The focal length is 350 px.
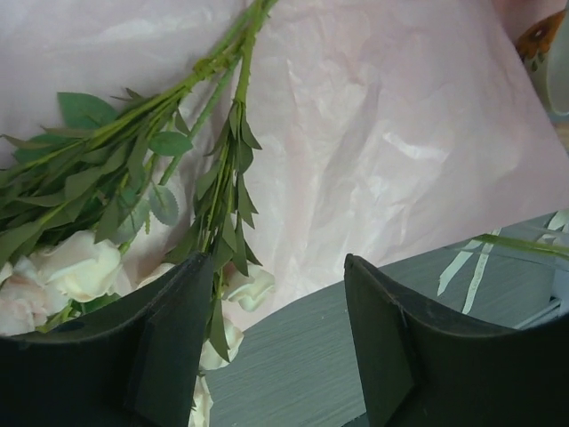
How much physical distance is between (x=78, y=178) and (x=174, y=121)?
0.078 m

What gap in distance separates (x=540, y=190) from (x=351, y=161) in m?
0.196

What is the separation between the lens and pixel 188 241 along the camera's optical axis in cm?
26.7

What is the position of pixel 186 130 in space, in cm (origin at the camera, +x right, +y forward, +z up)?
(-7.2, 25.3, 6.2)

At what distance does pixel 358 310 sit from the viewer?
121 millimetres

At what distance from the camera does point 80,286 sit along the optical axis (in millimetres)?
191

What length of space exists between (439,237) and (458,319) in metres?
0.324

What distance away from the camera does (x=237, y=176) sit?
0.277 m

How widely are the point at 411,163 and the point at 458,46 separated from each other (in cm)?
13.3

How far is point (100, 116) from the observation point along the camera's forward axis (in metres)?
0.234

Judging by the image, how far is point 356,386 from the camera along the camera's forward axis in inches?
18.08

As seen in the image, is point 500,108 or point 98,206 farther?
point 500,108

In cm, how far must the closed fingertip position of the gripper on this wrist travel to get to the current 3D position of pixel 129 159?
13.0

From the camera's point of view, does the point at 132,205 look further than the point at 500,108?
No

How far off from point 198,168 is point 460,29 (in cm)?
31.1

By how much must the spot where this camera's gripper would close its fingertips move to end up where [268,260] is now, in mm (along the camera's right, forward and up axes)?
(-13, 191, -25)

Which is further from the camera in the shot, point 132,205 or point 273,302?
point 273,302

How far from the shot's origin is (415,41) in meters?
0.358

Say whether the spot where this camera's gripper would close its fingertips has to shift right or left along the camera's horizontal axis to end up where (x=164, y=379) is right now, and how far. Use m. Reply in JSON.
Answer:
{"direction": "left", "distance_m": 0.028}

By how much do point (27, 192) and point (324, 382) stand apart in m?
0.369

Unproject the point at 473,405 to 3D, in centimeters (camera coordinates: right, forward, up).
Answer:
(3.1, 5.6, -3.1)

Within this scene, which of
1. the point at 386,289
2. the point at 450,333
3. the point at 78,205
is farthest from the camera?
the point at 78,205

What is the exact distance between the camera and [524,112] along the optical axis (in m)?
0.363

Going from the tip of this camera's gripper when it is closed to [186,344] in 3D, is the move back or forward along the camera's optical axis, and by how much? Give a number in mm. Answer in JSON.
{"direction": "back", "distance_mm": 40}

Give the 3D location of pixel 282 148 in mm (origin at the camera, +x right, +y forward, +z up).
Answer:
(-3, 321, 62)

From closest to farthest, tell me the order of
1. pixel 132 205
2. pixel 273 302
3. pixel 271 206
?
pixel 132 205 → pixel 271 206 → pixel 273 302

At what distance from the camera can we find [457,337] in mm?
56
